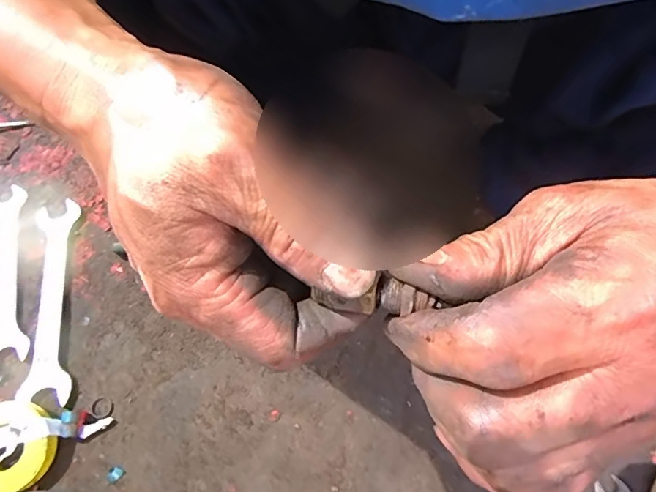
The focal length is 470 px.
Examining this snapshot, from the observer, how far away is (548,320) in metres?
0.121

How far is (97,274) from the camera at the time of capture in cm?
48.0

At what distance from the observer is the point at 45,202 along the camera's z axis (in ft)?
1.682

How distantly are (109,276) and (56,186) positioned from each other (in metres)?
0.139

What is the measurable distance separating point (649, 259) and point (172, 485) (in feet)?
1.308

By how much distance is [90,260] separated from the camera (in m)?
0.488

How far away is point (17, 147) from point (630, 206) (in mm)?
628

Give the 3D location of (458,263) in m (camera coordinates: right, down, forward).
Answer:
(0.039, 0.005, 0.146)

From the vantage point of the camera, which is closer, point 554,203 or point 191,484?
point 554,203

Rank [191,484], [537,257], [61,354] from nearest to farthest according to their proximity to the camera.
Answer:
[537,257] → [191,484] → [61,354]

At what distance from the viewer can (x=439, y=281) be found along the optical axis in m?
0.144

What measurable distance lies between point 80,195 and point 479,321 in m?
0.513

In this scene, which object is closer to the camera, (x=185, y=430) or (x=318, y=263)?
(x=318, y=263)

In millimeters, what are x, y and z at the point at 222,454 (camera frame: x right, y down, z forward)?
(-92, 181, 408)

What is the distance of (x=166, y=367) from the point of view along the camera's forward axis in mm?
440

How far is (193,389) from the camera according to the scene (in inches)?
17.01

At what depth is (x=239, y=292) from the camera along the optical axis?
0.481 feet

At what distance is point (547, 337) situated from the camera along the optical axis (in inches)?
4.75

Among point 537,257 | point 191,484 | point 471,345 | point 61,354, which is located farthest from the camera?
point 61,354

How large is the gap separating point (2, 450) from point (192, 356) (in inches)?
6.65

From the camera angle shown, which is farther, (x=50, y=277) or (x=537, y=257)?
(x=50, y=277)

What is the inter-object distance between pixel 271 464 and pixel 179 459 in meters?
0.081

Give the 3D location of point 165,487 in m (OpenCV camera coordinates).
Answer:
(-0.138, 0.204, 0.395)
